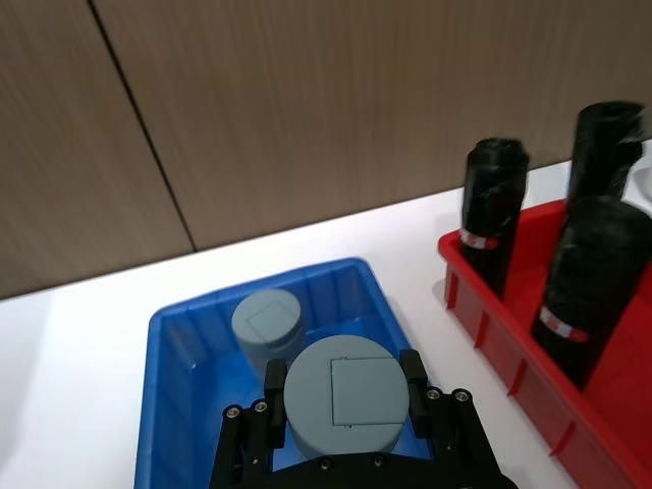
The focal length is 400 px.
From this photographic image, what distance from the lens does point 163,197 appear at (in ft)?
1.396

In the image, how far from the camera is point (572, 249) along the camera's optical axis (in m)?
0.204

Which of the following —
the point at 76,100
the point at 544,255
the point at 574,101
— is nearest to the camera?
the point at 76,100

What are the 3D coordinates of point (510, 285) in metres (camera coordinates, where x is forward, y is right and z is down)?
(0.378, 0.173, 0.044)

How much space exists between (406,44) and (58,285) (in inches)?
18.19

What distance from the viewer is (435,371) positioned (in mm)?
322

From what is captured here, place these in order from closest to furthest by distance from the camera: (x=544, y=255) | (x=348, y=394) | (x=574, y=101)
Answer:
(x=348, y=394) < (x=544, y=255) < (x=574, y=101)

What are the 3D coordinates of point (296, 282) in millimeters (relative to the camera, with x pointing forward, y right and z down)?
(322, -25, 35)

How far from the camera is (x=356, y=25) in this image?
379mm

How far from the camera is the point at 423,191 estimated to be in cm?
51.9

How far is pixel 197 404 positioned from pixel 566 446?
0.260m

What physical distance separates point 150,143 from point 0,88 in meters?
0.119

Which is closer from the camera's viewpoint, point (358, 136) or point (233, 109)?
point (233, 109)

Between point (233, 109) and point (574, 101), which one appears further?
point (574, 101)

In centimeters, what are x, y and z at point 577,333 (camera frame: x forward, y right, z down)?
(22.7, 14.2, 5.4)

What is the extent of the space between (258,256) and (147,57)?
0.224m

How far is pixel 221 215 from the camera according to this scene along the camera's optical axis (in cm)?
45.8

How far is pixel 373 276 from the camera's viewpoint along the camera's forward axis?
315 mm

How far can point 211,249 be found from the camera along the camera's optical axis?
0.480 metres

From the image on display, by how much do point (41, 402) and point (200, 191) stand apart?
0.238 m

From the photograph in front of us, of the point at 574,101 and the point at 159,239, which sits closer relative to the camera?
the point at 159,239

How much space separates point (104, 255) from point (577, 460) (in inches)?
18.29

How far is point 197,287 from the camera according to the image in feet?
1.404
